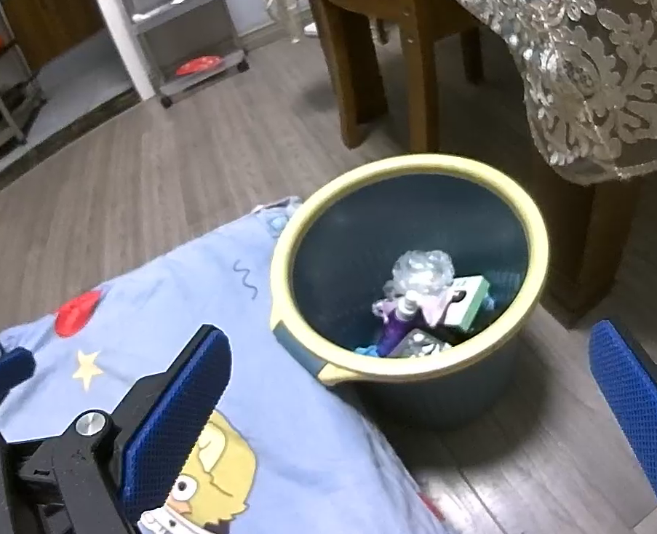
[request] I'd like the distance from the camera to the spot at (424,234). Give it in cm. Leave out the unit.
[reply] 55
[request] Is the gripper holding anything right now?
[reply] No, its jaws are open and nothing is gripped between them.
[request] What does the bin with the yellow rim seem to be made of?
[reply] Plastic
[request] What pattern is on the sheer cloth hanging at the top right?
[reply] A leafy, floral lace-like pattern
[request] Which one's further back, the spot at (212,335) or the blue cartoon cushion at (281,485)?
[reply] blue cartoon cushion at (281,485)
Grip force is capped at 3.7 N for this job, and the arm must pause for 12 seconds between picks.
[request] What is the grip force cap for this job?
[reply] 3.7 N
